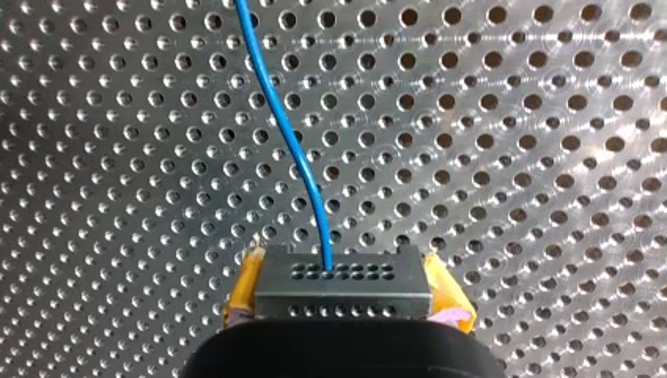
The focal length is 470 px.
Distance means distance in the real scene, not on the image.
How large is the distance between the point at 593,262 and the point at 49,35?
0.32 m

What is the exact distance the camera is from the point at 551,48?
0.720 feet

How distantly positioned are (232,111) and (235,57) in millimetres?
29

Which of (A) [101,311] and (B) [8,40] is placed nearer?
(B) [8,40]

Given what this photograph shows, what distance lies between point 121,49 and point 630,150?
0.27 m

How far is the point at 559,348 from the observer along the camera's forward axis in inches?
10.96

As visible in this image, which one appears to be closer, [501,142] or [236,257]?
[501,142]

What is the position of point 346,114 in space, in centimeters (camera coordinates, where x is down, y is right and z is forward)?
(-4.7, 0.6, 25.0)

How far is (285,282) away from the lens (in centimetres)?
11.3

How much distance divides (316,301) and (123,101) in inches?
8.69

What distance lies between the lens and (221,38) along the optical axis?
9.78 inches

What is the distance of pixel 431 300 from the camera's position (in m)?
0.11

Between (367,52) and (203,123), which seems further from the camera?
(203,123)

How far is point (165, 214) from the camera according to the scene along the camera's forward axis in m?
0.30

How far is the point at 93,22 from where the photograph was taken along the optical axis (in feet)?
0.85

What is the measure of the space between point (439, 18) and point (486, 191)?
9.1cm

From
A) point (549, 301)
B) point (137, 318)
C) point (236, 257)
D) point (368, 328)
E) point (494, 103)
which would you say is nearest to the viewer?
point (368, 328)

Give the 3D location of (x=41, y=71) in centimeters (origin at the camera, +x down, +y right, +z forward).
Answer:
(-7.6, -17.1, 27.7)

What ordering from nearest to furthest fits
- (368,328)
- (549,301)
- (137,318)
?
(368,328) → (549,301) → (137,318)

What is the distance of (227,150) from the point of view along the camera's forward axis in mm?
272

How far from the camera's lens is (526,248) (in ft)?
0.85

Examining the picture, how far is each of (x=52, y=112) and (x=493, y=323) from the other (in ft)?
0.96

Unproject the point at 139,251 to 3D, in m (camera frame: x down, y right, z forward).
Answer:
(0.032, -0.129, 0.312)
